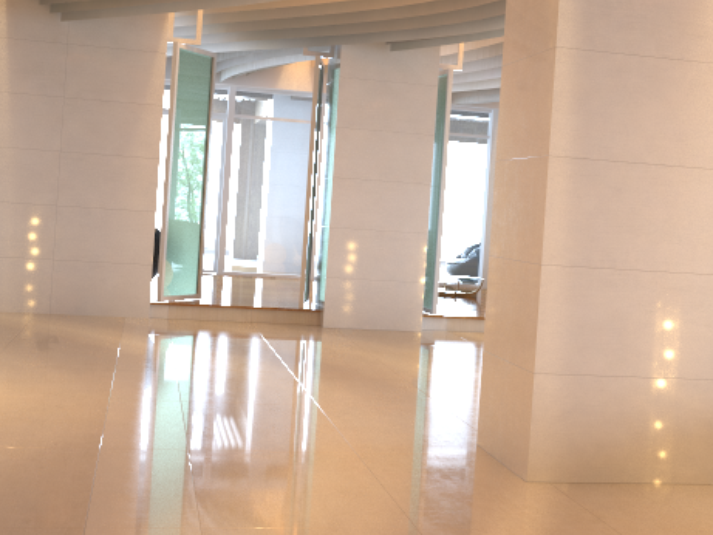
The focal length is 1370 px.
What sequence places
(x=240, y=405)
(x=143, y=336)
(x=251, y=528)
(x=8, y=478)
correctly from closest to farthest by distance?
1. (x=251, y=528)
2. (x=8, y=478)
3. (x=240, y=405)
4. (x=143, y=336)

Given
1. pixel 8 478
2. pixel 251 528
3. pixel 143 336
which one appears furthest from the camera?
pixel 143 336

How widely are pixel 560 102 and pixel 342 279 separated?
9.71 metres

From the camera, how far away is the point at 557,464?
786 cm

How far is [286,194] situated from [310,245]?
21.5ft

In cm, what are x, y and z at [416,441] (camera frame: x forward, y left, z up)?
(908, -40, -114)

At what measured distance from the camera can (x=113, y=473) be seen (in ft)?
24.9

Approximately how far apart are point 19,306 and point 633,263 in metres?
10.8

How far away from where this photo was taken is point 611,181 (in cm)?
782

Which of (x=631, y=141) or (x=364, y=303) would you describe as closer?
(x=631, y=141)

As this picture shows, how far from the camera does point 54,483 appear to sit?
7299 mm

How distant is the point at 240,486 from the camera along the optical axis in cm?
740

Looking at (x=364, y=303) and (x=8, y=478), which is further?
(x=364, y=303)

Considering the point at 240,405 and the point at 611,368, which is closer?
the point at 611,368

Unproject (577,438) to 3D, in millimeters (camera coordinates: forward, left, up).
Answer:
(7867, -1275, -990)

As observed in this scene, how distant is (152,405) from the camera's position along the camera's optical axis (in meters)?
10.1

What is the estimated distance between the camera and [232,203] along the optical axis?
24.7m

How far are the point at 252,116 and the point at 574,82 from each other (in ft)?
56.5

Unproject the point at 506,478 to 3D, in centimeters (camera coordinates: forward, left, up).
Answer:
(792, -87, -122)

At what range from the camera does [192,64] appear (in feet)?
57.8

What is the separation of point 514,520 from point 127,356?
272 inches

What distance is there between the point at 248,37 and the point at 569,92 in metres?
10.8

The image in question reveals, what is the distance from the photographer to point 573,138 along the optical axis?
777cm
